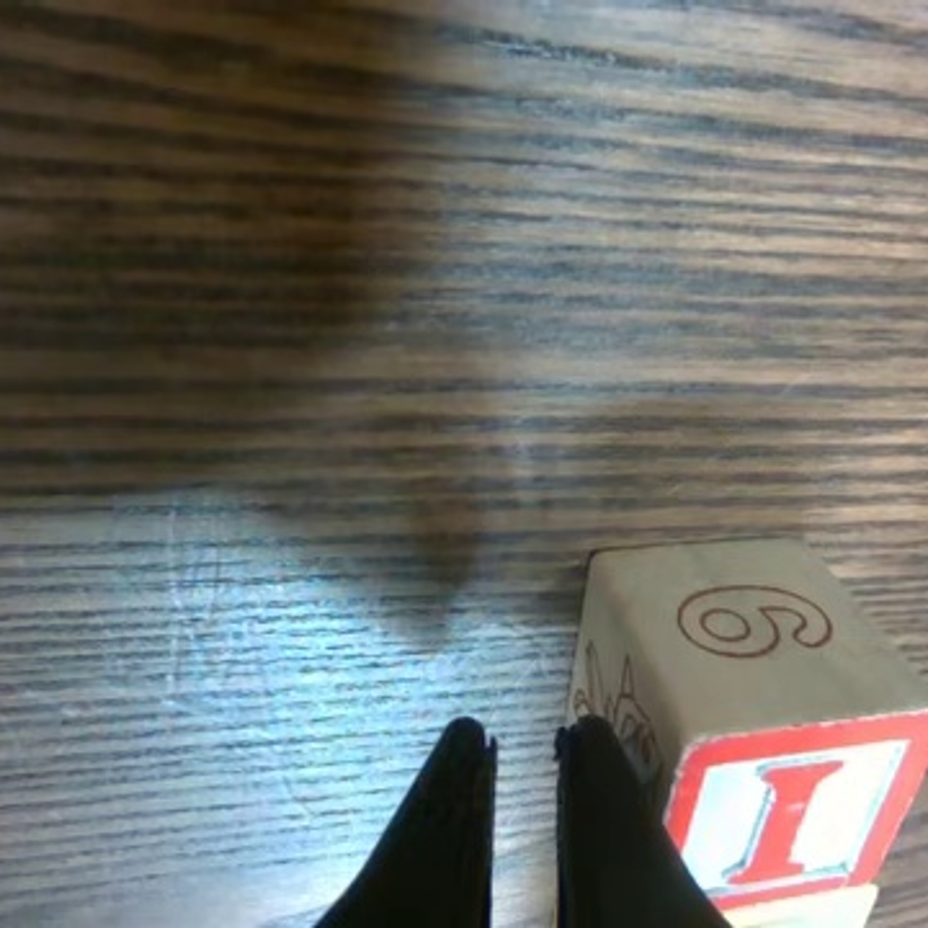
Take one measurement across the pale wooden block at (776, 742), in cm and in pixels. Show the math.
Physical size ≈ 4.7 cm
Edge pixels: (616, 552), (880, 865)
Apparent size = √((880 − 616)² + (865 − 552)²) = 409 px
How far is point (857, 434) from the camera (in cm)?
10.3
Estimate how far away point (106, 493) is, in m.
0.086
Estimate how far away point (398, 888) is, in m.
0.060
